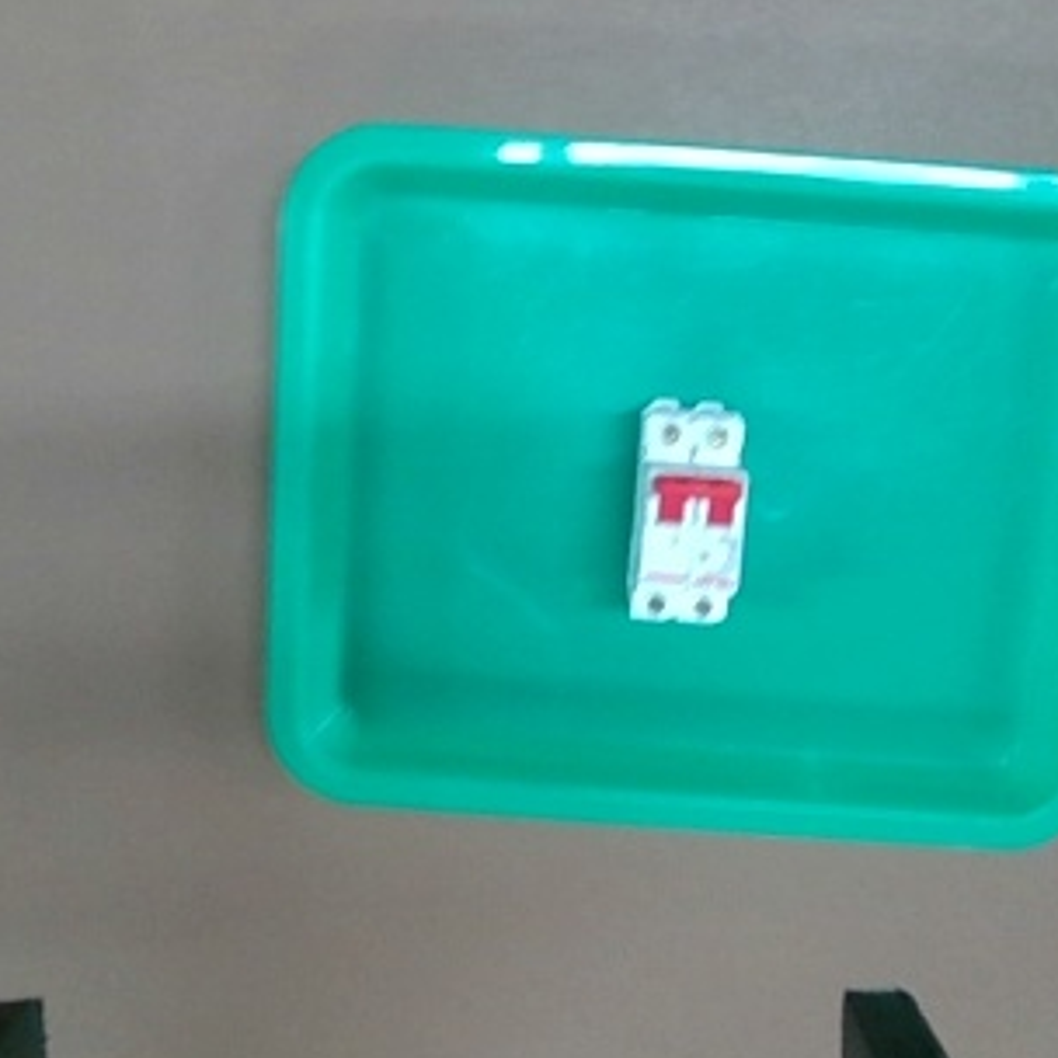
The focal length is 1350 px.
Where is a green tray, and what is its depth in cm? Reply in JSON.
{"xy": [937, 346], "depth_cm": 52.6}
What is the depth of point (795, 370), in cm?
53.0
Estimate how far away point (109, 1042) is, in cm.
59.6
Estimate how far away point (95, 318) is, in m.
0.531
